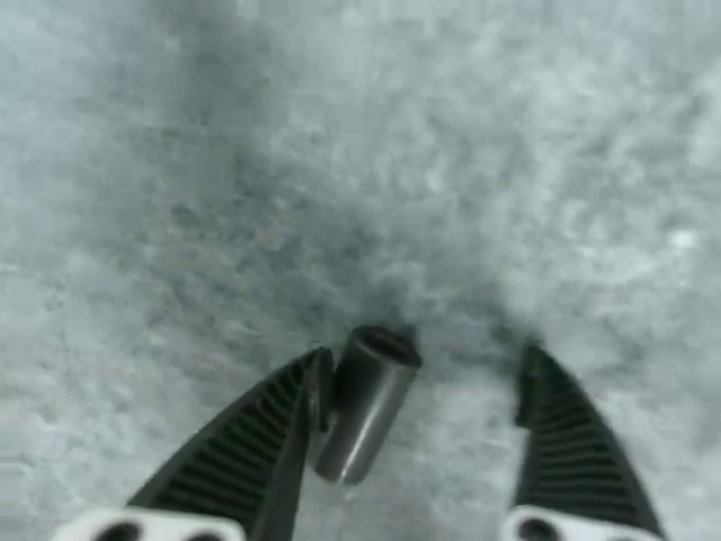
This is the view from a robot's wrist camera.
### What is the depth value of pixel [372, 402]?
11.5 cm

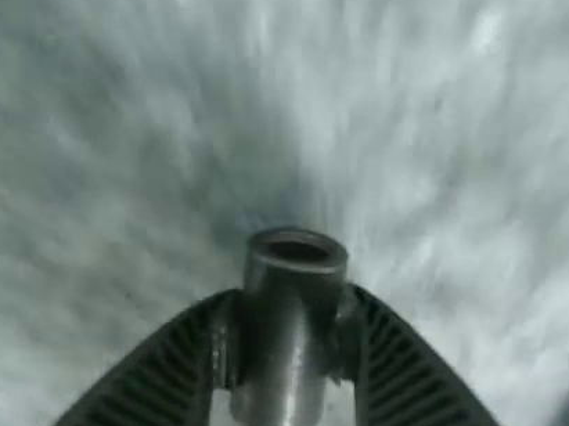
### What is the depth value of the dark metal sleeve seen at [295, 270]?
10.7 cm

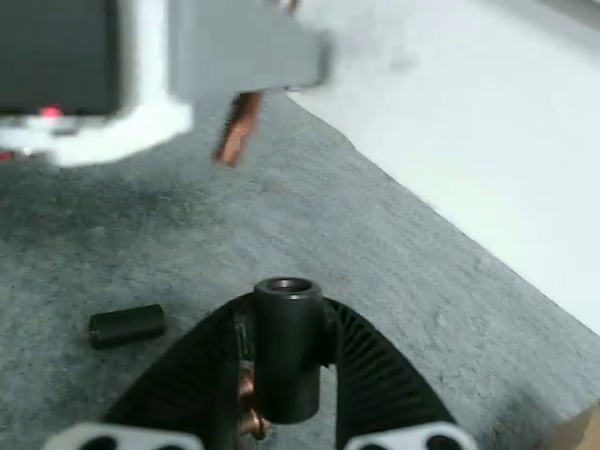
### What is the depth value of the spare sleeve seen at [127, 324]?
21.1 cm

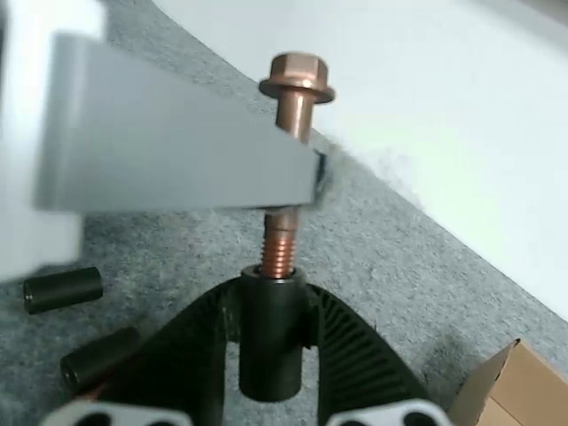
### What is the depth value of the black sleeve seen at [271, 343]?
10.8 cm

